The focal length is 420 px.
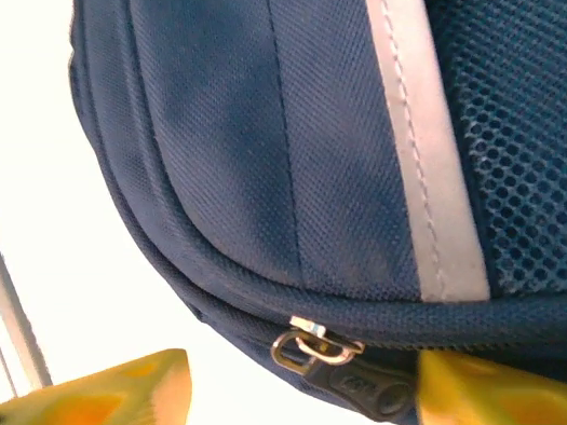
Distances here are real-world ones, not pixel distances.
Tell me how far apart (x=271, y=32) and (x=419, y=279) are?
0.06 meters

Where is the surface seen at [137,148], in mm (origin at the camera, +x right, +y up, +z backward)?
(-36, 16, -107)

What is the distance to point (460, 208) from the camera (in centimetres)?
7.1

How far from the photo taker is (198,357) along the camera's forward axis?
0.21m

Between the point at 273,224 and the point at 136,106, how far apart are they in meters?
0.05

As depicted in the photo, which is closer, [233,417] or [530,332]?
[530,332]

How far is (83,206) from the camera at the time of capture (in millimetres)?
263

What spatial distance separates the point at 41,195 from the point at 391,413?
0.27m

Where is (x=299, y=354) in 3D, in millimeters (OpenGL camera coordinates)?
(4, -31, -93)

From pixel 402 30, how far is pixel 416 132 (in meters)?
0.02

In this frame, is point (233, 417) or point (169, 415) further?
point (233, 417)

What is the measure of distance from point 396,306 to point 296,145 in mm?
37

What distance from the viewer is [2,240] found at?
29.7 cm

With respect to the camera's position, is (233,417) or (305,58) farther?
(233,417)

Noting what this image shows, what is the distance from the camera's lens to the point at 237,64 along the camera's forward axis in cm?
9.4

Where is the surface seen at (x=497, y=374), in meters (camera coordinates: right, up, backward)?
(0.038, -0.029, -0.074)

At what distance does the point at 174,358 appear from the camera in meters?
0.08

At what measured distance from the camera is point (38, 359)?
26.9cm

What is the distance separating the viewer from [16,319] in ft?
0.93

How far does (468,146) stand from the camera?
0.251 ft

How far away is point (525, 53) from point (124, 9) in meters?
0.09
